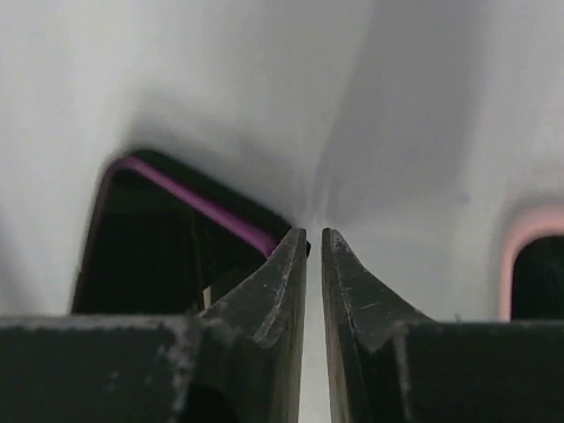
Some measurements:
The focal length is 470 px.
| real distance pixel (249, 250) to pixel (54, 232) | 105 millimeters |
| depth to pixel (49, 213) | 216 millimeters |
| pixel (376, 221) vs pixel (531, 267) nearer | pixel (531, 267) |
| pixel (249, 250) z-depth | 167 millimeters |
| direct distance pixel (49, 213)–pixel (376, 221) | 148 millimeters |
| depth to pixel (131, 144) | 185 millimeters |
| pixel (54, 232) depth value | 218 millimeters |
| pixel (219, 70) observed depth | 161 millimeters |
